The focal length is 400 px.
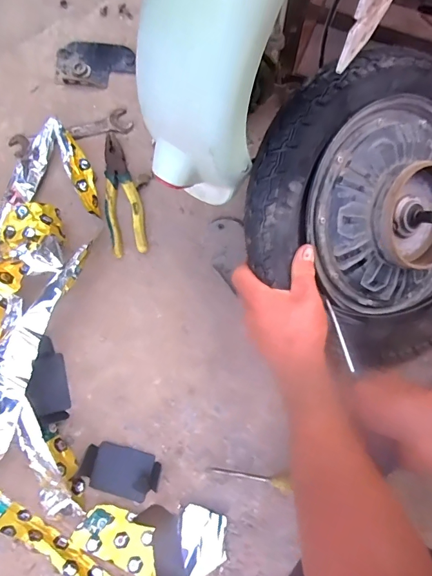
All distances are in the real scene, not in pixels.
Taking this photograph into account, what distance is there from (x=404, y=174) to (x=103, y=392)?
1.537 ft

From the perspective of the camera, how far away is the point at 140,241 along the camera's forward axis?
0.59 m

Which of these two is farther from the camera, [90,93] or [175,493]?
[90,93]

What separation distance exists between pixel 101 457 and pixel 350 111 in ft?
1.73

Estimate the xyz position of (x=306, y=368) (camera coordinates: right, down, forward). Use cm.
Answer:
(8.9, 7.9, 39.0)

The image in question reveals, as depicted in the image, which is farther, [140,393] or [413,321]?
[140,393]

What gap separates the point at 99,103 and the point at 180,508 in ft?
2.04

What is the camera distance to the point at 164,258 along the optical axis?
598 mm

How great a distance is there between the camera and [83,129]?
0.64 meters

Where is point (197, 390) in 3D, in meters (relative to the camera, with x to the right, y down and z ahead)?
(-0.026, 0.145, 0.561)

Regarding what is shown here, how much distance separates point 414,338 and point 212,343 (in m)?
0.27

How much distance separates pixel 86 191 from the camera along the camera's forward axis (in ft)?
1.97

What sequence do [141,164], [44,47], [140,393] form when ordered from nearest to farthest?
[140,393] < [141,164] < [44,47]

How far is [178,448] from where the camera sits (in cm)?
54.6

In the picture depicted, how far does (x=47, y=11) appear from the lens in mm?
704

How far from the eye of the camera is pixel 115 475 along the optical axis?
53.2cm

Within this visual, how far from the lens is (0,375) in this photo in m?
0.49

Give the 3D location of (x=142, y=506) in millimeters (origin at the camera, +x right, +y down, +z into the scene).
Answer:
(-97, 287, 522)

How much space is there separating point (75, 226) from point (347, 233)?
410 millimetres

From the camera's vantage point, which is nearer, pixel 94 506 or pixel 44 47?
pixel 94 506

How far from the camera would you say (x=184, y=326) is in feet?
1.87

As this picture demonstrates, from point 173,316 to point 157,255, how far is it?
98 millimetres

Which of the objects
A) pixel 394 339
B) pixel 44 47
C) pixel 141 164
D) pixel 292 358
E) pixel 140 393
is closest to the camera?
pixel 292 358
